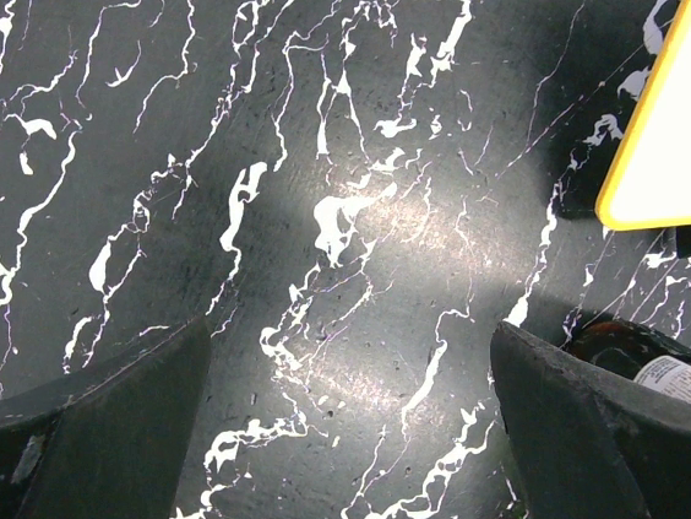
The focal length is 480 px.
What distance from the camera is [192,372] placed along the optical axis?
0.135 metres

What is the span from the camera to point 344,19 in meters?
0.259

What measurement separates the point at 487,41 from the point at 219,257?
0.629 feet

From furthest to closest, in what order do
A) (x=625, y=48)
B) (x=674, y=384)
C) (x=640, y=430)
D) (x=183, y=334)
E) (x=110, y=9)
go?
(x=625, y=48) > (x=110, y=9) > (x=674, y=384) > (x=183, y=334) > (x=640, y=430)

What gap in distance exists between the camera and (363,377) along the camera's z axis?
0.939 ft

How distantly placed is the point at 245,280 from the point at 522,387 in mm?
184

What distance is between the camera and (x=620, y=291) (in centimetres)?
29.9

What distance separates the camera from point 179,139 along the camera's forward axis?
0.844 ft

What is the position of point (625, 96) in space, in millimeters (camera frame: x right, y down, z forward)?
(167, -97, 283)

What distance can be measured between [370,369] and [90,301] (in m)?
0.162

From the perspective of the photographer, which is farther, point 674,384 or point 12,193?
point 12,193

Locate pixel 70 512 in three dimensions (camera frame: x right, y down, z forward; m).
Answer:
(-0.046, 0.042, 0.079)

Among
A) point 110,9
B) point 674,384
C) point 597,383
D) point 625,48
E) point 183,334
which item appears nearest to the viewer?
point 597,383

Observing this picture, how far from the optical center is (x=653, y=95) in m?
0.212

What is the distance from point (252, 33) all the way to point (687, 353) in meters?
0.278

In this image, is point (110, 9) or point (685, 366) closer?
point (685, 366)

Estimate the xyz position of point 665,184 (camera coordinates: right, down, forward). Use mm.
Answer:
(166, -39, 245)

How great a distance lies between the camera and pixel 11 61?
0.243m

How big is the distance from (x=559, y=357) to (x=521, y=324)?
196 mm

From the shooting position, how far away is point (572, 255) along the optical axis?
0.958 ft

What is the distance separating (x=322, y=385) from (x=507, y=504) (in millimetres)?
151

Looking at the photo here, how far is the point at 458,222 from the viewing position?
281 millimetres

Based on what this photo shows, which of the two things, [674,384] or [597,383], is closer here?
[597,383]
